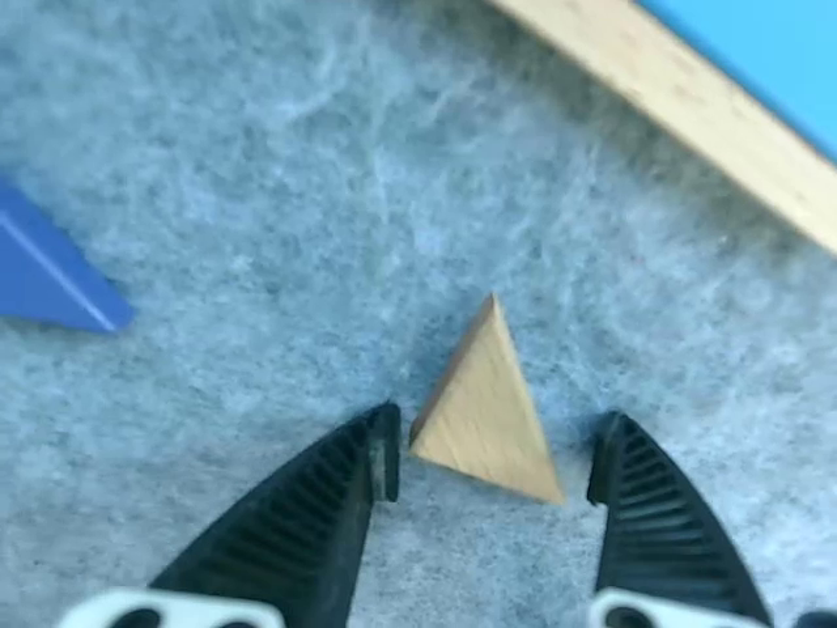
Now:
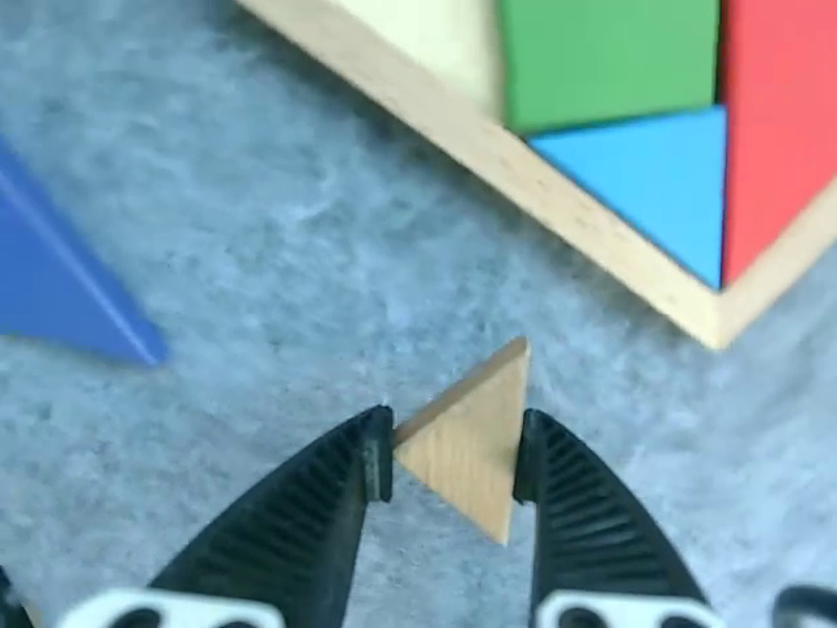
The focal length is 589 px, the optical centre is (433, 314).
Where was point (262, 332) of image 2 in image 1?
[254, 278]
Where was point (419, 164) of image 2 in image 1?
[450, 29]
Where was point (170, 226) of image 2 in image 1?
[119, 141]
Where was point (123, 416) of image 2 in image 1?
[87, 398]
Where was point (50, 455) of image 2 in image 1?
[3, 452]
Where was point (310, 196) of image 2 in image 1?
[304, 87]
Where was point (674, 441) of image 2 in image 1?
[774, 383]
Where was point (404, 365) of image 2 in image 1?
[439, 310]
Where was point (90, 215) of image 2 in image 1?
[12, 132]
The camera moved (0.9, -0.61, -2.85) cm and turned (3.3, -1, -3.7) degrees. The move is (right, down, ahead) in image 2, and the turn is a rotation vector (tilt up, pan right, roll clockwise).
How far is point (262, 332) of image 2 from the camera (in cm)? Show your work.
Same point in image 1: (254, 278)
Lens distortion: small
Corrected for the turn = (254, 278) rotated by (-3.3, 1, 3.7) degrees = (267, 301)
Parallax in y = 301 − 332 = -31 px
Pixels from centre = 301 − 314 = -13 px
Depth = (focal length × move down − pixels from centre × move ahead) / parallax = (589 × (-0.61) − (-13) × (-2.85)) / (-31) = (-359.29 − 37.05) / (-31) = -396.34 / (-31) = 12.8 cm
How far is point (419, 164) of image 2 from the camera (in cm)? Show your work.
Same point in image 1: (450, 29)
Lens distortion: small
Corrected for the turn = (450, 29) rotated by (-3.3, 1, 3.7) degrees = (477, 71)
Parallax in y = 71 − 164 = -93 px
Pixels from centre = 71 − 314 = -243 px
Depth = (focal length × move down − pixels from centre × move ahead) / parallax = (589 × (-0.61) − (-243) × (-2.85)) / (-93) = (-359.29 − 692.55) / (-93) = -1051.84 / (-93) = 11.3 cm
